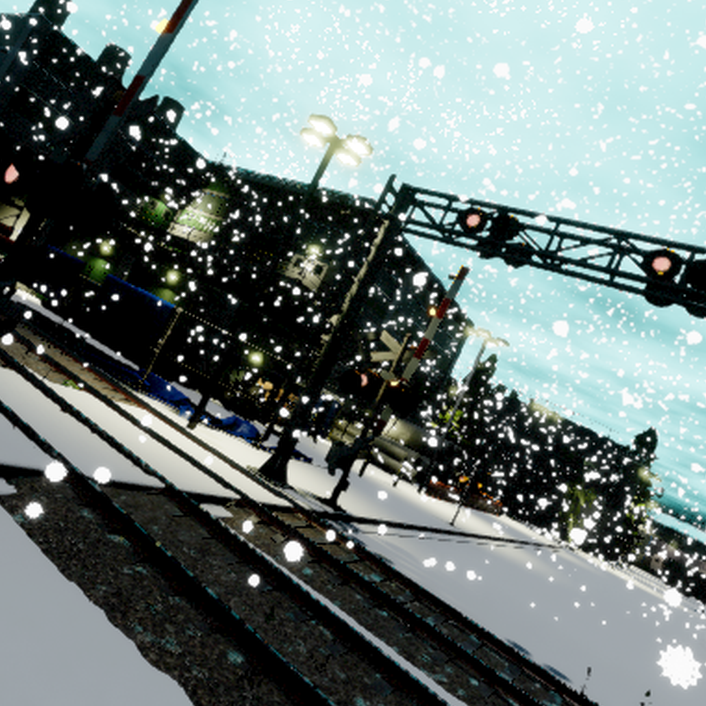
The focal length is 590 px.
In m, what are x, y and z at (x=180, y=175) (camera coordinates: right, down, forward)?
(-13.39, -13.83, 43.45)

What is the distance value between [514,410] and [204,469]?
65332mm

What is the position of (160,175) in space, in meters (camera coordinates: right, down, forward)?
(-14.53, -13.43, 42.04)

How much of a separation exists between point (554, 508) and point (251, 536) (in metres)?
64.2

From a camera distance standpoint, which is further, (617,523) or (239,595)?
(617,523)

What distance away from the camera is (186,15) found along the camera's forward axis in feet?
22.9

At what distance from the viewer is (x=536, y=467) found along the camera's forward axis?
7056 cm

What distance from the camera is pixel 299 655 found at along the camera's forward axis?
285 inches

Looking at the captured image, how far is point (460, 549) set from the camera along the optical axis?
23.6 meters

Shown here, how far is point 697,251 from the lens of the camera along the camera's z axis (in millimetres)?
12894

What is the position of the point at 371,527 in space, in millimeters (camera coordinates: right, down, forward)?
(426, 4924, 18005)

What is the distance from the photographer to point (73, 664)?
16.4 ft

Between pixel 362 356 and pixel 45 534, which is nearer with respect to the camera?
pixel 45 534

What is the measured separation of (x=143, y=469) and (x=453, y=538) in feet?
56.5

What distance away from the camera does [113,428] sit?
12346 millimetres

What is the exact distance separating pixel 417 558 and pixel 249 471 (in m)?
5.76

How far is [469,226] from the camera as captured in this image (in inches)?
579

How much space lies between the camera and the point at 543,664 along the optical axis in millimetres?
13345

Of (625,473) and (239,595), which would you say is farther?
(625,473)

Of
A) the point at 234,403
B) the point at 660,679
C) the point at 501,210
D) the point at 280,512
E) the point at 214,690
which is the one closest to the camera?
the point at 214,690

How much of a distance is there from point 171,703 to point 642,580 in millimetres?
79789

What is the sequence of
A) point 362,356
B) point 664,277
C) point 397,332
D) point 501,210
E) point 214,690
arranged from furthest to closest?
point 397,332
point 362,356
point 501,210
point 664,277
point 214,690

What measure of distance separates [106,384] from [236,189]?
28.6m
